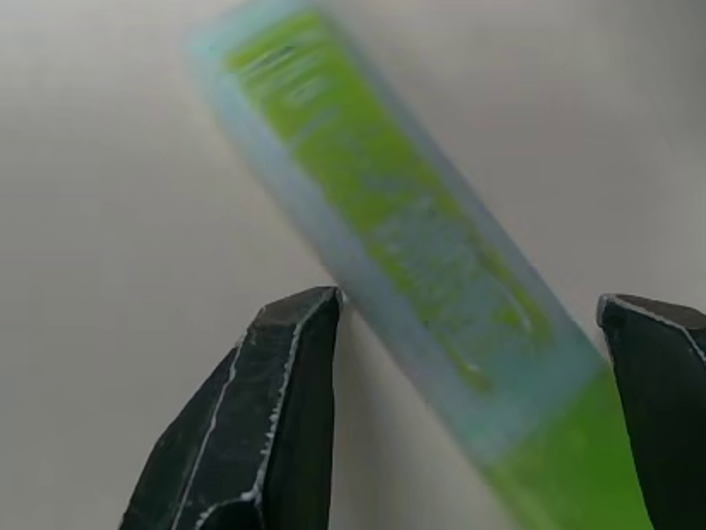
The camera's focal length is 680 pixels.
Q: Does the surface at (381,450) sit beyond the 20 cm mark from the camera? Reply YES or NO.
A: NO
Q: Next, the distance between the highlighter at (396,240) and the surface at (489,86). (in centimetres) Just the number.
A: 3.2
Q: Can you measure the surface at (372,172) to the surface at (424,79) (centimetres)? Just the number.
A: 1.9
Q: Is the camera more than 25 cm away from the surface at (424,79)? Reply YES or NO.
A: NO
Q: Depth to the highlighter at (396,240), please. (in centimetres) Just the number.
A: 10.1
Q: In this picture, how far from the camera is the surface at (372,172) (centimetres)? Just the number.
A: 10.3
Q: What's the 3D distance the surface at (508,342) to the surface at (463,522) (centimetres)? Just the number.
A: 2.7
Q: What's the distance from my viewpoint to the surface at (489,86) (centimetres)? Just the number.
A: 11.1
